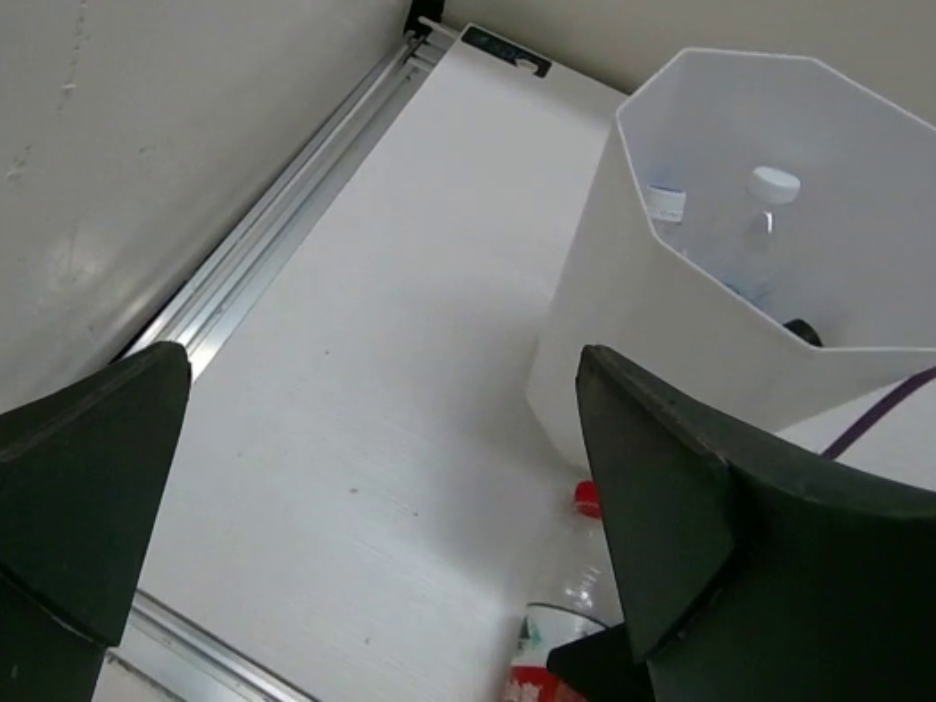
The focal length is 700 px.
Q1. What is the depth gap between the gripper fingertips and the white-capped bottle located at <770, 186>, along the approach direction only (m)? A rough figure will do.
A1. 0.26 m or so.

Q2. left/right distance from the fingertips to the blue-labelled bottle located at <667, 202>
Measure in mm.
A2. 192 mm right, more or less.

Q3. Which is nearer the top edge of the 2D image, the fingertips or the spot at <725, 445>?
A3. The fingertips are closer to the top edge than the spot at <725, 445>.

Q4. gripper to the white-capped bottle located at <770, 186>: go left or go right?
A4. It's right for the white-capped bottle located at <770, 186>.

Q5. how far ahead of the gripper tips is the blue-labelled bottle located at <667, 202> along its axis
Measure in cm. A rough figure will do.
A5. 28 cm ahead.

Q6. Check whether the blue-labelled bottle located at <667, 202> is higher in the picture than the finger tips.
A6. Yes.

